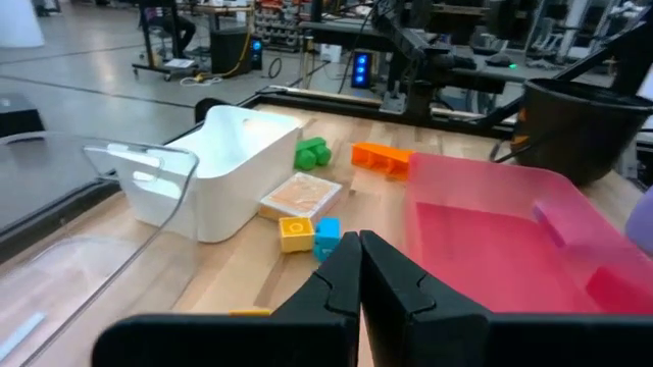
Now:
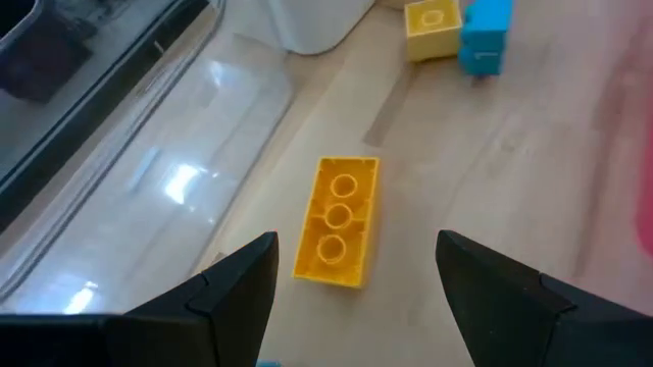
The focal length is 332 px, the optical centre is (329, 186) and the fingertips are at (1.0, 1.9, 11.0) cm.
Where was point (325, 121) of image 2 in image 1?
[222, 292]
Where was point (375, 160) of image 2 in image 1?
[269, 311]
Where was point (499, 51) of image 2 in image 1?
[335, 249]
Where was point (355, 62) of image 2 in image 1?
[244, 250]
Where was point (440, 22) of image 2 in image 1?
[301, 230]
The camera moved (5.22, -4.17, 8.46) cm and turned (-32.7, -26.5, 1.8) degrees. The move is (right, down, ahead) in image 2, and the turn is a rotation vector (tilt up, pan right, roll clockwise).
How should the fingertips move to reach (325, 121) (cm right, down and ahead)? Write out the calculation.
In image 1: (222, 292)
Lens distortion: small
Without the rotation = (222, 292) rotated by (32.7, 26.5, -1.8) degrees = (384, 94)
Shift in x = 384 - 325 = 59 px
Pixels from centre = 384 - 329 = 55 px
Depth = (focal length * move right - pixels from centre * move ahead) / shift = (332 * 5.22 - 55 * 8.46) / 59 = (1733.04 - 465.3) / 59 = 1267.74 / 59 = 21.5 cm
Right of the camera = (x - centre x) * depth / focal length = (325 - 329) * 21.5 / 332 = -0.3 cm
Down from the camera = (y - centre y) * depth / focal length = (121 - 186) * 21.5 / 332 = -4.2 cm
Offset = (right, down, depth) - fingertips = (-0.3, -4.2, 21.5) - (1.0, 1.9, 11.0) = (-1.3, -6.1, 10.5) cm
Would the fingertips close on that exact spot? no
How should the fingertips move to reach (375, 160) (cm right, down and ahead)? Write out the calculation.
In image 1: (269, 311)
Lens distortion: small
Without the rotation = (269, 311) rotated by (32.7, 26.5, -1.8) degrees = (430, 111)
Shift in x = 430 - 375 = 55 px
Pixels from centre = 430 - 329 = 101 px
Depth = (focal length * move right - pixels from centre * move ahead) / shift = (332 * 5.22 - 101 * 8.46) / 55 = (1733.04 - 854.46) / 55 = 878.58 / 55 = 16.0 cm
Right of the camera = (x - centre x) * depth / focal length = (375 - 329) * 16.0 / 332 = 2.2 cm
Down from the camera = (y - centre y) * depth / focal length = (160 - 186) * 16.0 / 332 = -1.3 cm
Offset = (right, down, depth) - fingertips = (2.2, -1.3, 16.0) - (1.0, 1.9, 11.0) = (1.2, -3.2, 5.0) cm
Would the fingertips close on that exact spot? no
